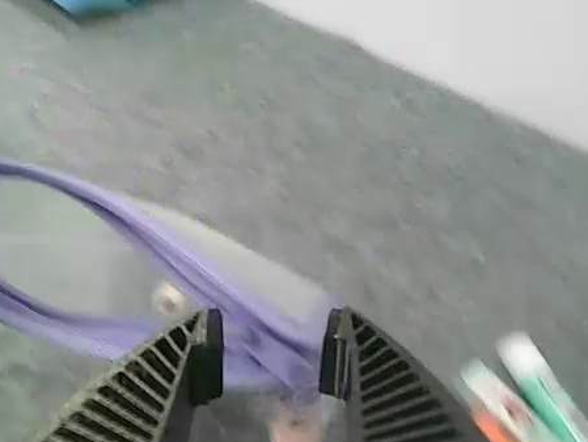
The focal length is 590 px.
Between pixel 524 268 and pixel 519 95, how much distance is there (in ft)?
0.59

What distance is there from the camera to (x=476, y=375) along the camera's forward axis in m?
0.33

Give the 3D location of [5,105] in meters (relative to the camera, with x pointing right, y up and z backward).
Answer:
(-0.220, 0.088, -0.444)

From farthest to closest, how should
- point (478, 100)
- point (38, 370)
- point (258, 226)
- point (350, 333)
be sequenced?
point (478, 100), point (258, 226), point (38, 370), point (350, 333)

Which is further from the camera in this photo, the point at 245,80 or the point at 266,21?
the point at 266,21

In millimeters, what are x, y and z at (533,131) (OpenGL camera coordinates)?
(192, 72, -483)

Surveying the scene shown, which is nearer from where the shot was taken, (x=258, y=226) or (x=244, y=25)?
(x=258, y=226)

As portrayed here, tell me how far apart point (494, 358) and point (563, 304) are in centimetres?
6.6

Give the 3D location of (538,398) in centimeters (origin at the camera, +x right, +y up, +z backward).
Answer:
(12.5, -9.1, -31.1)

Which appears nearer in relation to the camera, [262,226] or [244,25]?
[262,226]

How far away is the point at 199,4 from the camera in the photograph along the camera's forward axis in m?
0.57

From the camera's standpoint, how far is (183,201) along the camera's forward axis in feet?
1.29

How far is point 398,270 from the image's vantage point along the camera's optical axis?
373 mm

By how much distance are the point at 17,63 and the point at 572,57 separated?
1.453ft

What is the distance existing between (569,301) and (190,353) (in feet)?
1.06

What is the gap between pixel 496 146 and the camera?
18.35 inches

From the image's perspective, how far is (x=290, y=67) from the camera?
1.684 ft

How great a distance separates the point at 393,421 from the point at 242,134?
0.37 m

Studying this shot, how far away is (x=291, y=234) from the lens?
38.4cm

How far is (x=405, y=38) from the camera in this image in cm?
53.8

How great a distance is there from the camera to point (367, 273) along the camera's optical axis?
36.9 centimetres

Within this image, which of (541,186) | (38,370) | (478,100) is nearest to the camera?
(38,370)

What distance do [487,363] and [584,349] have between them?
6.1 centimetres
